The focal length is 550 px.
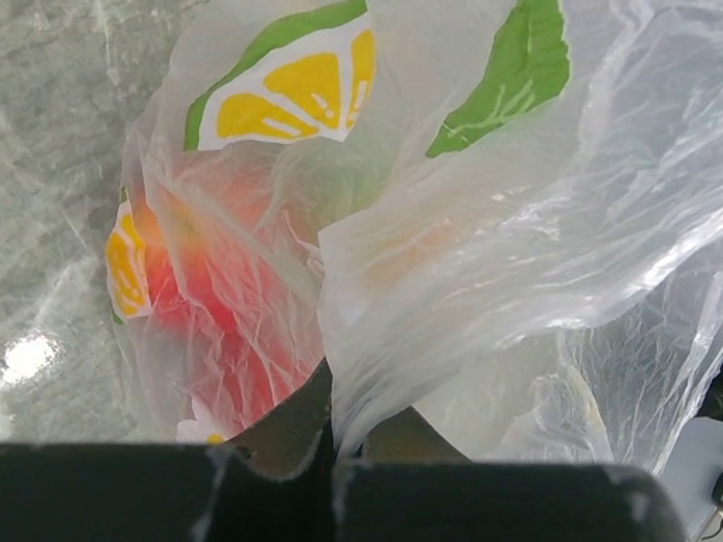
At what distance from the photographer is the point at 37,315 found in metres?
0.271

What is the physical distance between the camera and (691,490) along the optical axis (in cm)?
83.1

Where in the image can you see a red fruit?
(206, 305)

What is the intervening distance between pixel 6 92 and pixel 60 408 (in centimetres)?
15.3

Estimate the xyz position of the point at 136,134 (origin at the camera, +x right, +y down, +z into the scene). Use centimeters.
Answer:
(-10.9, -6.6, 27.2)

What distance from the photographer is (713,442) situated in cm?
84.2

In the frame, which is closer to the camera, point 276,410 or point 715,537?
point 276,410

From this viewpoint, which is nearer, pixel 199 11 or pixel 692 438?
pixel 199 11

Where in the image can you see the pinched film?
[397,354]

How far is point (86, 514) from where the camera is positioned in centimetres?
3.2

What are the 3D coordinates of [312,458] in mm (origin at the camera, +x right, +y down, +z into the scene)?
(-6, 25, 73)

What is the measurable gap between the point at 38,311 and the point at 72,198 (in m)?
0.057

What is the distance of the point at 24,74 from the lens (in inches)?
9.86

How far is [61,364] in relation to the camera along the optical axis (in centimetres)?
28.1

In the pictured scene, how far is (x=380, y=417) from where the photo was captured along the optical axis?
0.093m

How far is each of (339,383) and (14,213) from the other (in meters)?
0.222

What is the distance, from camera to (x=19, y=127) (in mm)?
253

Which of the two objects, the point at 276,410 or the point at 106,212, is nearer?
the point at 276,410
